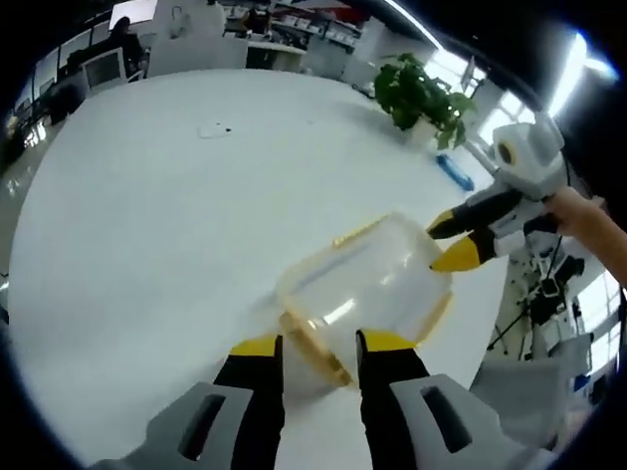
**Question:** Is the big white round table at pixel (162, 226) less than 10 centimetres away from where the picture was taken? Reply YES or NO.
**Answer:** NO

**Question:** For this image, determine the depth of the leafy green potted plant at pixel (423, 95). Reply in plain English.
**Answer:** It's 44.3 centimetres away.

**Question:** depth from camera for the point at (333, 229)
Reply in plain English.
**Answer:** 27.6 centimetres or so.

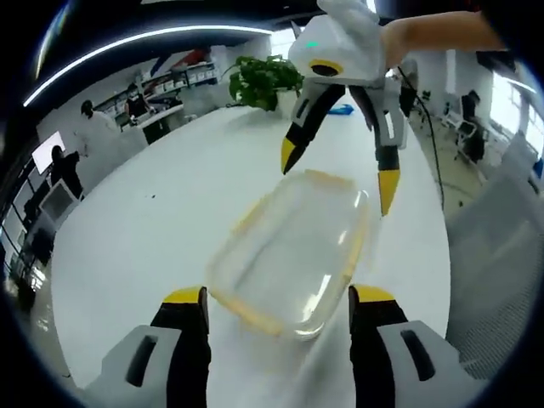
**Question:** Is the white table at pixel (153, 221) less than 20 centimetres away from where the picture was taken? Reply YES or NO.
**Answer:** NO

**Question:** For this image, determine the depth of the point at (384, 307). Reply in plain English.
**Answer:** It's 7.1 centimetres away.

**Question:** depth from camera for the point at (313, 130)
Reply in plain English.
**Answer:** 19.1 centimetres or so.

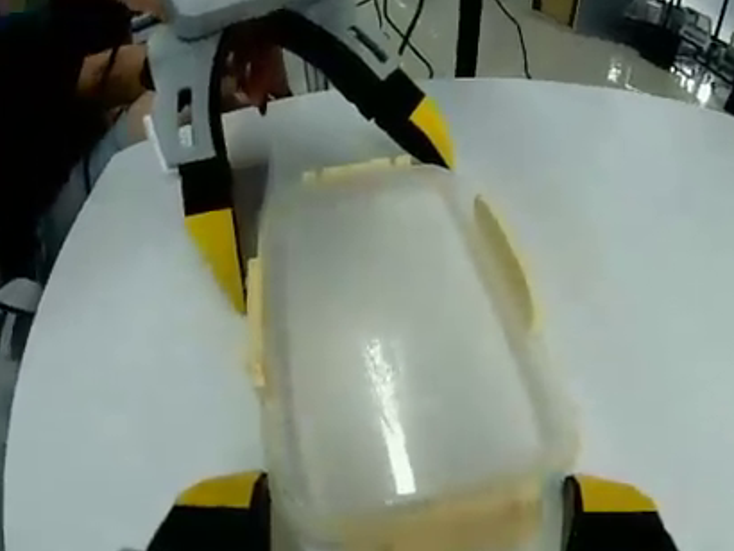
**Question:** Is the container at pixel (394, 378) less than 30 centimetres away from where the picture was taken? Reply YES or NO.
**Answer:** YES

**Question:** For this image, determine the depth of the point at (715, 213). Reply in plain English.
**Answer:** It's 19.2 centimetres away.

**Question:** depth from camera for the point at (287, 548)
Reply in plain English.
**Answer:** 10.5 centimetres or so.

